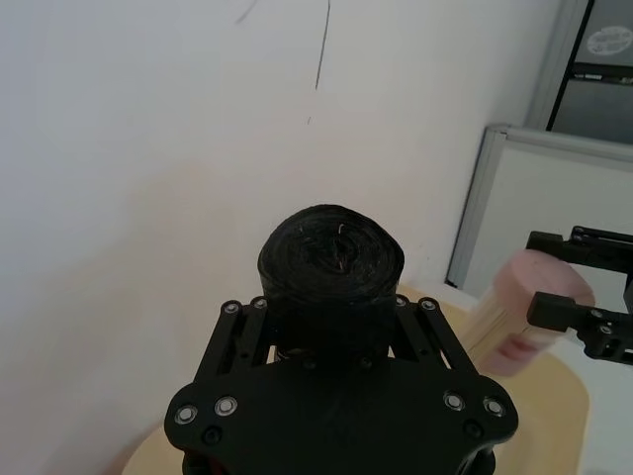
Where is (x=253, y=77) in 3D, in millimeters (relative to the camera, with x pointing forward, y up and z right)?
(254, 105, -41)

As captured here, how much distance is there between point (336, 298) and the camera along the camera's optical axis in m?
0.122

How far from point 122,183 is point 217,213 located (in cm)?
7.1

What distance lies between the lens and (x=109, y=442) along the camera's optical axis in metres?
0.262

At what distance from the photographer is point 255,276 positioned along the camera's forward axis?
32.7cm

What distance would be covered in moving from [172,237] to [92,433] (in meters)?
0.137

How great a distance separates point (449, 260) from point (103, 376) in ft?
2.173

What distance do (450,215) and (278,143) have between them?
46.3 cm

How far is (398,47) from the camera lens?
0.375m

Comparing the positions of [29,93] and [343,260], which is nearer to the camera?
[343,260]

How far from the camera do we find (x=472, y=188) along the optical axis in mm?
707

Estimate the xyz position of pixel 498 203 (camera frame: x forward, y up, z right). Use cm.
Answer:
(68.4, 6.3, 32.3)

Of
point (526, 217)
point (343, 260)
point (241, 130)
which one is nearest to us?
point (343, 260)

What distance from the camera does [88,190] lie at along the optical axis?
196mm

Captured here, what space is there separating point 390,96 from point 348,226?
29.7 cm

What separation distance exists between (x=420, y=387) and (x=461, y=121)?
0.536 metres

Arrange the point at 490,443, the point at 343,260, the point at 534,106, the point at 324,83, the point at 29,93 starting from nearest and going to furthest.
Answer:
the point at 490,443 < the point at 343,260 < the point at 29,93 < the point at 324,83 < the point at 534,106

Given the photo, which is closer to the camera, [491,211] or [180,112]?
[180,112]

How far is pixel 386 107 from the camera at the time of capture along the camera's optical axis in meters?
0.395

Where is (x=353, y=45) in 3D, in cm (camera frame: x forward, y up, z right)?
(32.2, 16.1, 3.2)

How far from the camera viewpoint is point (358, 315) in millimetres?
123

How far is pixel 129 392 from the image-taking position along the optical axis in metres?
0.261

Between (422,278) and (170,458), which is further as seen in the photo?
(422,278)
